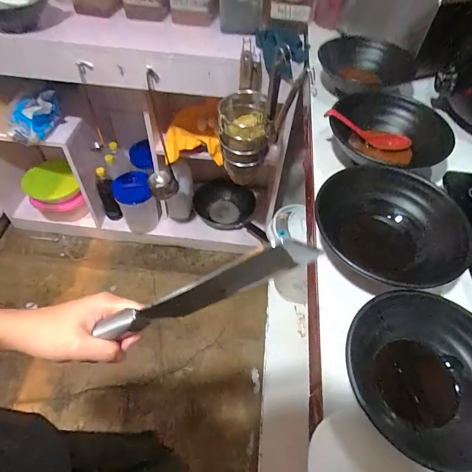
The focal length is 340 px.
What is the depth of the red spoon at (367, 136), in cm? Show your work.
Edges: (324, 115), (410, 148)
Physical size across the line of sight ≈ 15.8 cm
Apparent size = √((410 - 324)² + (148 - 115)²) = 92 px
Distance from the camera = focal length × physical size / apparent size = 340 × 15.8 / 92 = 58.4 cm
